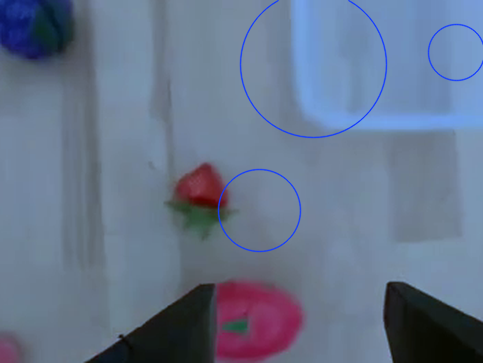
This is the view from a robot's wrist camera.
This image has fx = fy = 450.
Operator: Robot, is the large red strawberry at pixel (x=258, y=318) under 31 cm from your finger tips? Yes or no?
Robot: yes
